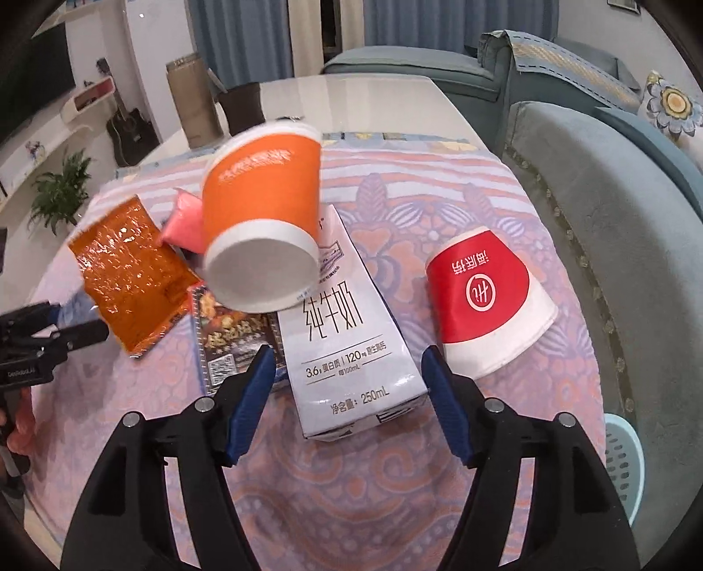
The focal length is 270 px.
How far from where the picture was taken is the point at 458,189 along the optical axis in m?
0.236

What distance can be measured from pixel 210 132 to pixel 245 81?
197.1cm

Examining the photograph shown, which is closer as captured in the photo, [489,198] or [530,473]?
[530,473]

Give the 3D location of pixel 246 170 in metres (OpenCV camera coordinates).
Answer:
(-0.054, -0.059, 0.123)

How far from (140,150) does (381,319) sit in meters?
2.350

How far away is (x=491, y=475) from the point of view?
46 mm

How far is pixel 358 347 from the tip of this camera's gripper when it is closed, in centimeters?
3.4

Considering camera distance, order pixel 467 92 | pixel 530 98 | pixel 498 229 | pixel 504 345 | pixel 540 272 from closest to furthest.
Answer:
pixel 504 345 < pixel 540 272 < pixel 498 229 < pixel 530 98 < pixel 467 92

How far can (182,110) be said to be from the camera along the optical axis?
12.83 inches

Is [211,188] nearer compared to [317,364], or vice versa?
[317,364]

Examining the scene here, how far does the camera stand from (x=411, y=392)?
87 millimetres

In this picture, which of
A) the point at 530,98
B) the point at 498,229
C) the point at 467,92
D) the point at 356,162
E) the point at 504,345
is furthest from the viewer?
the point at 467,92

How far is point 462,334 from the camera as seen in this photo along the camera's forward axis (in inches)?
5.09

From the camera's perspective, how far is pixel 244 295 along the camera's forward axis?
12.2 cm

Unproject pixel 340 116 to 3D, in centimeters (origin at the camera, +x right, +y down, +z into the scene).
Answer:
(-1.8, -29.8, 41.3)

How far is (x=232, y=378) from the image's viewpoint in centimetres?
8.7

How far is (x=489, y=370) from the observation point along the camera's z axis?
4.76 inches

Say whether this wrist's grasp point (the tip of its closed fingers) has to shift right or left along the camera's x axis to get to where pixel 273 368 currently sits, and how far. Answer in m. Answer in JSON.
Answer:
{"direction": "left", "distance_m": 0.033}

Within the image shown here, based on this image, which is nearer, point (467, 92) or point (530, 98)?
point (530, 98)

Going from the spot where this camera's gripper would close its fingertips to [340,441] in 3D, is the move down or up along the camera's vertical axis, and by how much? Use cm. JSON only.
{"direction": "down", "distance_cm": 4.4}

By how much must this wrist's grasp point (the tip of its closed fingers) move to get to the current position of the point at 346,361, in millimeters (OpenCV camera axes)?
(-3, -9, -33)

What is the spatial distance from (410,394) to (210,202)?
131 mm

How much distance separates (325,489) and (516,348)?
12.6 cm

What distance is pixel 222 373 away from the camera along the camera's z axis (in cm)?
13.3

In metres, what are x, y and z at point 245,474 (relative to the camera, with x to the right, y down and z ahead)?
(-0.057, 0.103, 0.112)

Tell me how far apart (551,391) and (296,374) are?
0.151m

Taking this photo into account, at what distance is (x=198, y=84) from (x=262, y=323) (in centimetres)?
43.5
